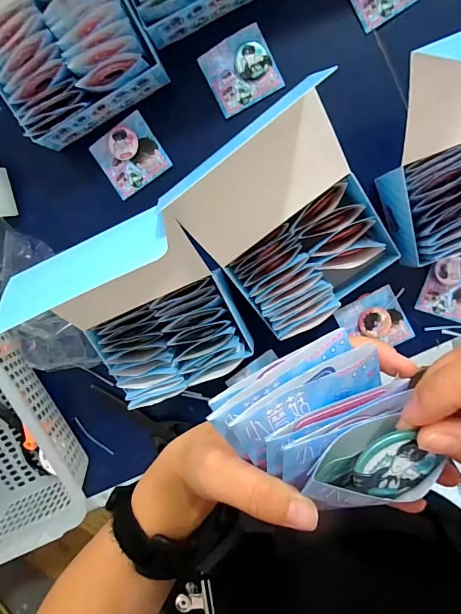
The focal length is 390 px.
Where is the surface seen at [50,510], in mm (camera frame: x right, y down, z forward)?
(-216, 244, 467)

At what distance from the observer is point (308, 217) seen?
1.180ft

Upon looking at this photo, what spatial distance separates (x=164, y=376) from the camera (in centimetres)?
40.8

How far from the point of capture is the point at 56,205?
0.45m

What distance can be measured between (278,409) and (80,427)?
419 mm

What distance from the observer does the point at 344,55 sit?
0.40m

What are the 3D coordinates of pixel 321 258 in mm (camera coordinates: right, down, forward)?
(88, -47, 368)

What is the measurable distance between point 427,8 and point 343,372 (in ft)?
1.38

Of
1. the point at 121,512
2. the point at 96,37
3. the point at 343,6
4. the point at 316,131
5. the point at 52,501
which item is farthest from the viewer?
the point at 52,501

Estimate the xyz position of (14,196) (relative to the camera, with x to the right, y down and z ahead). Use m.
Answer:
(-0.249, -0.127, 0.445)

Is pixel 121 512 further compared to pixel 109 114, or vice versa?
pixel 109 114

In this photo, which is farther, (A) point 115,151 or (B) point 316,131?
(A) point 115,151

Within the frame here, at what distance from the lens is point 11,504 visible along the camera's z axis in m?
0.50

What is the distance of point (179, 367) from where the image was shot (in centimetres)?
40.8

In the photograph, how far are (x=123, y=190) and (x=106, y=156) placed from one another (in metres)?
0.04

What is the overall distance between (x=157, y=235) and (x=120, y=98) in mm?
207

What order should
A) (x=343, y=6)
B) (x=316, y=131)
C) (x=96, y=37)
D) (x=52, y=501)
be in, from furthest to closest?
(x=52, y=501) → (x=343, y=6) → (x=96, y=37) → (x=316, y=131)

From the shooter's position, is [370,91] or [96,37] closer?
[96,37]

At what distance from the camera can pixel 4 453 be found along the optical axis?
507mm

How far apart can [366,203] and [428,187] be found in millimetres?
61

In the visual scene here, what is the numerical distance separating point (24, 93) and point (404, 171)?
362 mm

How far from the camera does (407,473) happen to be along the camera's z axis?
14.8 cm

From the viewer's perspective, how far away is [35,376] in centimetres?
47.5
